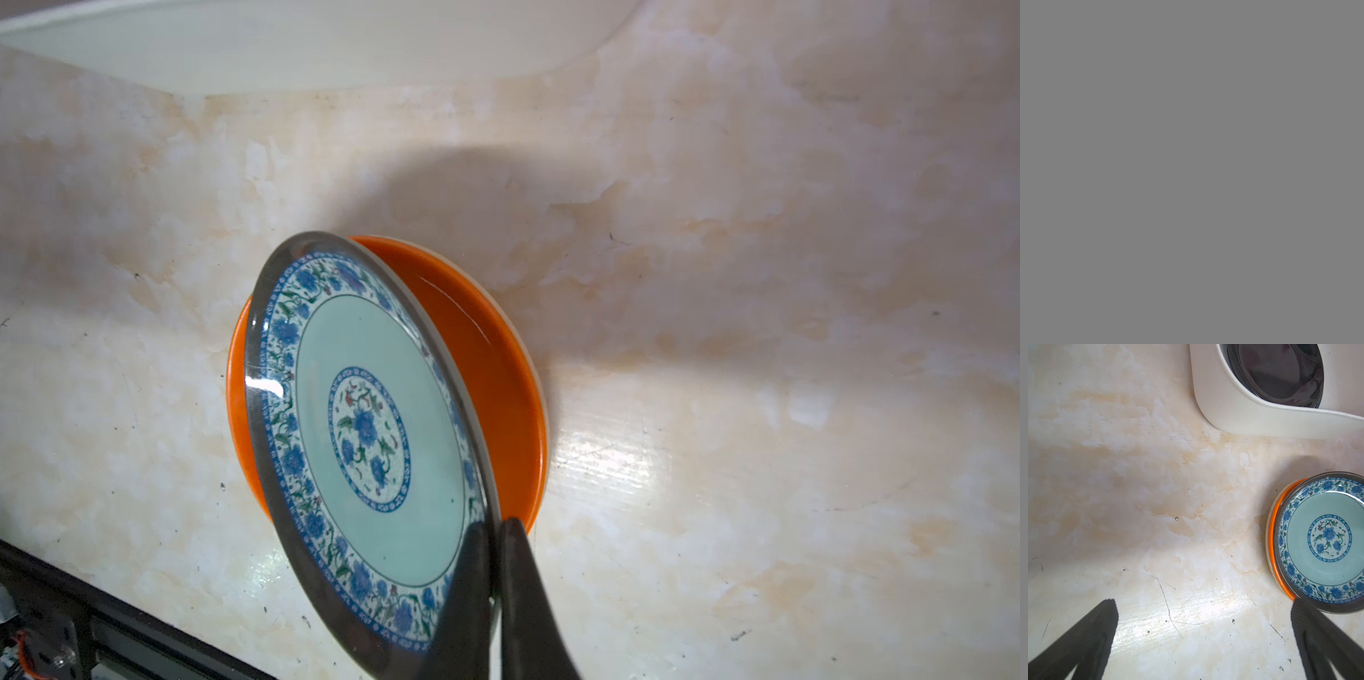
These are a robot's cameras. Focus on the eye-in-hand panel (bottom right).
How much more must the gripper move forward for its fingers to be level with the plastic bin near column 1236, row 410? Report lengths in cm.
approximately 12.9 cm
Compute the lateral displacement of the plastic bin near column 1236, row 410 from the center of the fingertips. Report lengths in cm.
3.4 cm right
